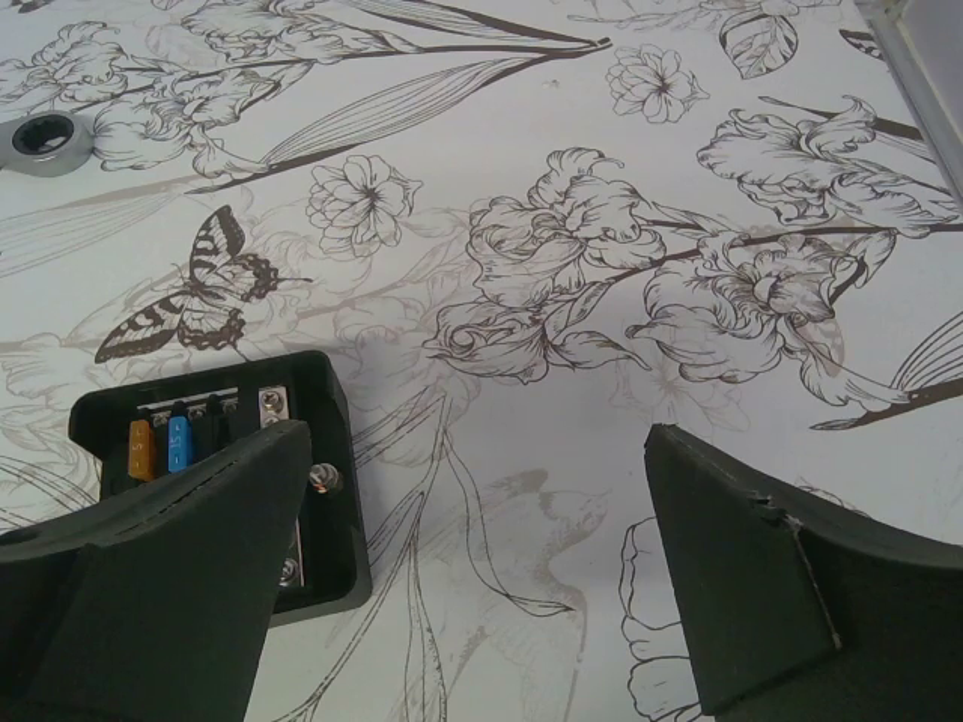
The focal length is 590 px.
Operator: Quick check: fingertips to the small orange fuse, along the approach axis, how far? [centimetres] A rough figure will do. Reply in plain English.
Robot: Roughly 2cm.
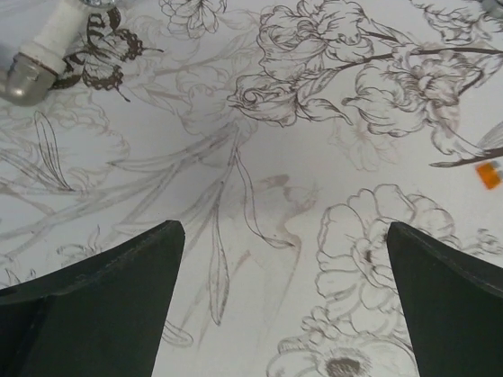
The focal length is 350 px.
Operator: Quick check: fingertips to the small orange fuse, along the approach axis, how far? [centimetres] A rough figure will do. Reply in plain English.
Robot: Roughly 10cm.
